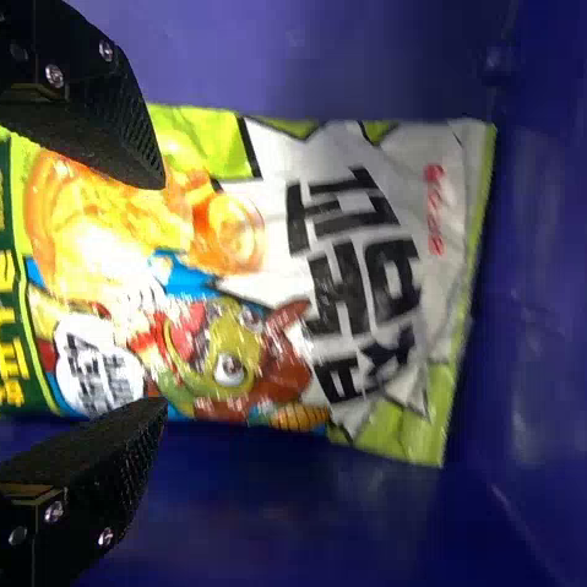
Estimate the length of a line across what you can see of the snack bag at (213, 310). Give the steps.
Physical size ≈ 14.1 cm
Endpoints: (203, 418), (232, 113)
Apparent size = √((232 − 203)² + (418 − 113)²) = 306 px
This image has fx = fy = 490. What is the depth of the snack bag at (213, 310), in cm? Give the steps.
Distance from the camera = focal length × physical size / apparent size = 490 × 14.1 / 306 = 22.6 cm
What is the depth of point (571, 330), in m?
0.177
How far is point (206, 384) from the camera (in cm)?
20.5
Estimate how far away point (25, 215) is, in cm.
19.5
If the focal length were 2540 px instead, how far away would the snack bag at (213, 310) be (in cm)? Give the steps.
Distance from the camera = focal length × physical size / apparent size = 2540 × 14.1 / 306 = 117.0 cm
